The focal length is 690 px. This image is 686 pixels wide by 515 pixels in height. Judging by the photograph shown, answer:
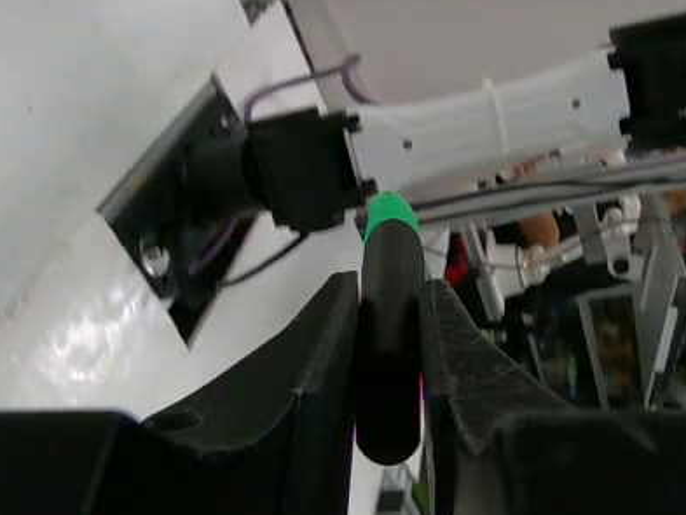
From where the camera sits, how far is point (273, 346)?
0.341ft

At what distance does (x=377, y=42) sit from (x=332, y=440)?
73.8 cm

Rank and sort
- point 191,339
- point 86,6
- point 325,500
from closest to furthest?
point 325,500 → point 86,6 → point 191,339

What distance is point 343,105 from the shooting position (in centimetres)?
82.1

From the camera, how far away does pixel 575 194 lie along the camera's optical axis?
2.060ft

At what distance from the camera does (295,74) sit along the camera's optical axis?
30.09 inches

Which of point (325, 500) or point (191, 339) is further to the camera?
point (191, 339)

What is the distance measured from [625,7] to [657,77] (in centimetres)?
34.7

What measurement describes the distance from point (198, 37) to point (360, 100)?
270mm

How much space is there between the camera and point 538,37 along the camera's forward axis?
2.478ft

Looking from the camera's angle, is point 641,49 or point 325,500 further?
point 641,49

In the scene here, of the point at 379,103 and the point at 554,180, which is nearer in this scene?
the point at 554,180

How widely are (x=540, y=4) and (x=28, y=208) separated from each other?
22.56 inches

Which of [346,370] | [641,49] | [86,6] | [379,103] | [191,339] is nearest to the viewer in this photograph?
[346,370]

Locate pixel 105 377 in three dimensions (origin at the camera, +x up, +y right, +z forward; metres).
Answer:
(-0.073, -0.144, 0.441)

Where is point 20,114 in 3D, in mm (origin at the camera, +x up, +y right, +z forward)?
(83, -185, 408)

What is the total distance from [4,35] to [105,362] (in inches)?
7.91

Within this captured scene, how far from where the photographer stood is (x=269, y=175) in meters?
0.475

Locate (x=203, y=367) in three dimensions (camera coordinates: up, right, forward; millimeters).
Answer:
(-82, -104, 535)

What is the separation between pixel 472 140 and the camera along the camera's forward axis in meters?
0.455

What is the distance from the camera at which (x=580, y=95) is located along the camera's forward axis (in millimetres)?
442

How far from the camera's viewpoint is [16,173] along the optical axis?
1.316 ft

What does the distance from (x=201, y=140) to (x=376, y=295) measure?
1.503ft
